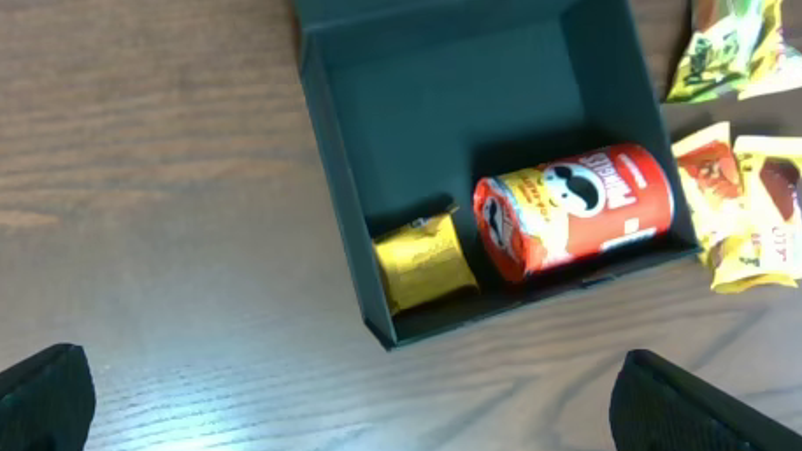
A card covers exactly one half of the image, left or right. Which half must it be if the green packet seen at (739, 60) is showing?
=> left
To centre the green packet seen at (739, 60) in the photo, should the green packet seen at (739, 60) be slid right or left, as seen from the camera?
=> left
